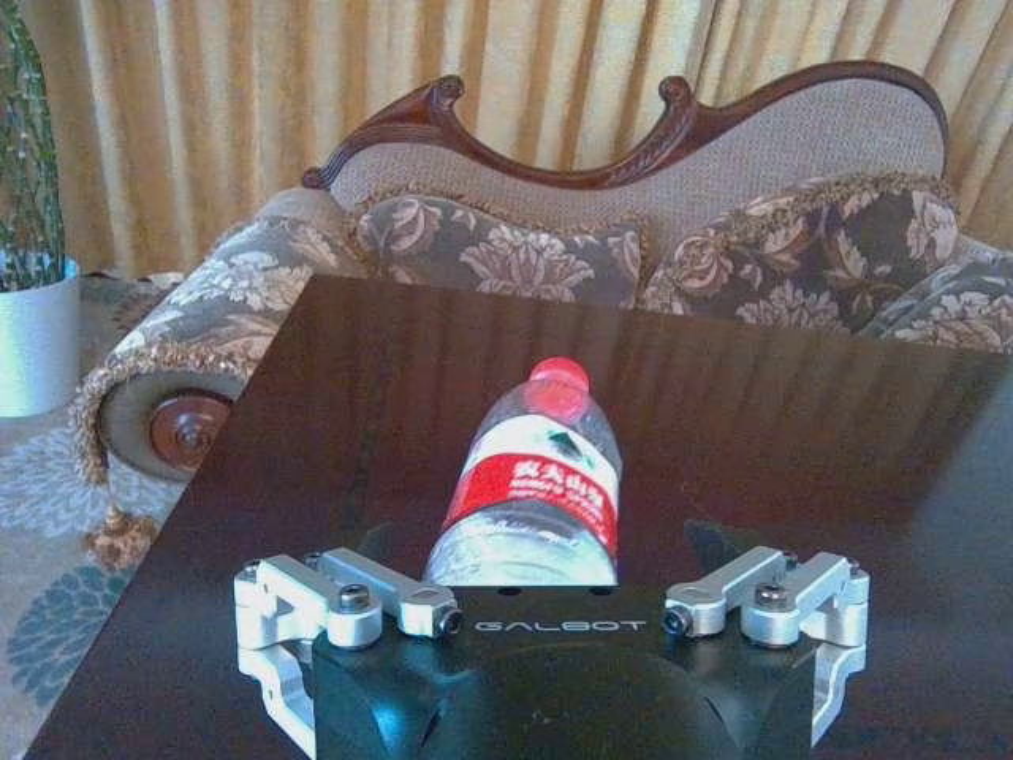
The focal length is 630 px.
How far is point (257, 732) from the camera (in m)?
0.190
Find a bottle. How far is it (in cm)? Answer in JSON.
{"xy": [532, 515], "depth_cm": 19.8}
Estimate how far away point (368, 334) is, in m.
0.430
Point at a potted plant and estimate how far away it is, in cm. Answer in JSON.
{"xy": [40, 288], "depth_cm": 145.2}
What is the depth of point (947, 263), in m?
1.481
